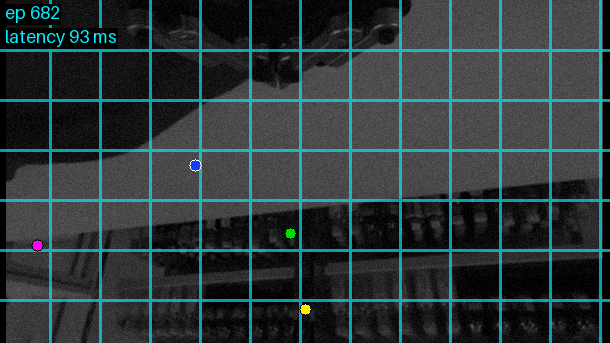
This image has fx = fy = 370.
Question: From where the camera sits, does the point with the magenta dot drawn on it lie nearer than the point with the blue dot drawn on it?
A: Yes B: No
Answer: B

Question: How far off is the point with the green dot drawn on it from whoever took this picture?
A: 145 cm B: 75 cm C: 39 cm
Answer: A

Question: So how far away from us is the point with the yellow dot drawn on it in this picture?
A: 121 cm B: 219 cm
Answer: A

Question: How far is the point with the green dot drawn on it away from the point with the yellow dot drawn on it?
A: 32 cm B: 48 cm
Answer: A

